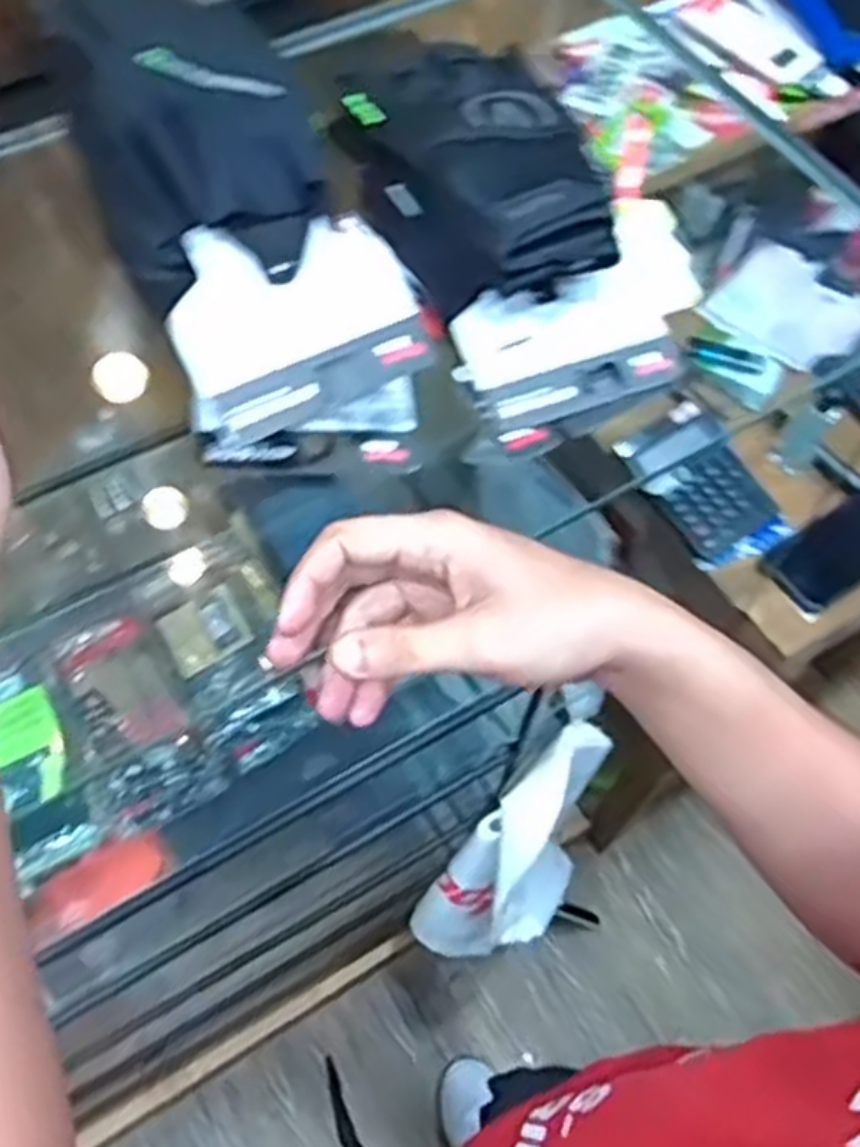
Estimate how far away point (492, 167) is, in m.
0.53
